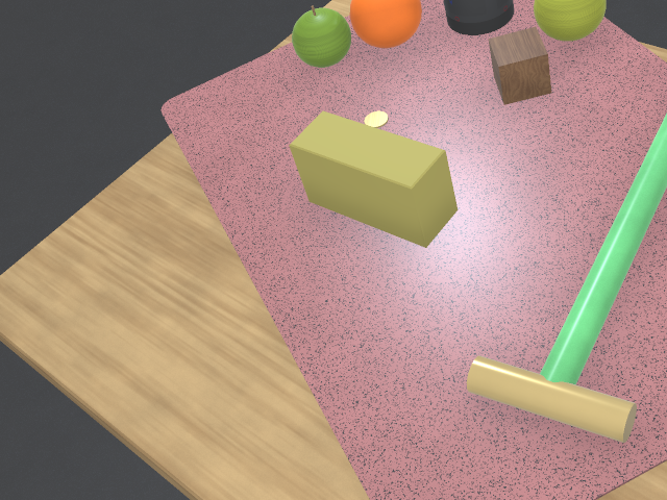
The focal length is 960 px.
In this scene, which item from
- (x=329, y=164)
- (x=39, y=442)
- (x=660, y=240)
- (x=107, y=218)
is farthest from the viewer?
(x=39, y=442)

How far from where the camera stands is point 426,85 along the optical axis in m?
0.931

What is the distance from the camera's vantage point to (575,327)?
670mm

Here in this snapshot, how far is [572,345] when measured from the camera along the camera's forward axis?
0.661 meters

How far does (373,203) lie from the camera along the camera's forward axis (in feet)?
2.592

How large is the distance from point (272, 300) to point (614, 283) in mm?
270

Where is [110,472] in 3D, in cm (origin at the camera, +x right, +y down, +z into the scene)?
(-36.0, 36.0, 156.1)

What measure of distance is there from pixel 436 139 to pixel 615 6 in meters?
1.362

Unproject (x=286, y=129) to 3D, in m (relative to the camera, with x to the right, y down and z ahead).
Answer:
(-0.046, -0.117, 0.938)

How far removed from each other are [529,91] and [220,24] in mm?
1643

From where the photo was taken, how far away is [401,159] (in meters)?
0.762

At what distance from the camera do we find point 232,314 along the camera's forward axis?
79.4 centimetres

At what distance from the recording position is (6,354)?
1.798m

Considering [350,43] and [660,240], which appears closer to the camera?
[660,240]

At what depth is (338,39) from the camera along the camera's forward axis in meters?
0.955

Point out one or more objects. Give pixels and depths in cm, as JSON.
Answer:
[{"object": "hammer", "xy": [585, 324], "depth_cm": 67.1}, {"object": "coin", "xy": [376, 119], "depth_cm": 91.2}, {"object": "block", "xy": [520, 66], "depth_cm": 85.6}]

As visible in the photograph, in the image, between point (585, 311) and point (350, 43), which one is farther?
point (350, 43)

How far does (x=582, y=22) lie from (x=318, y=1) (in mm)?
1551
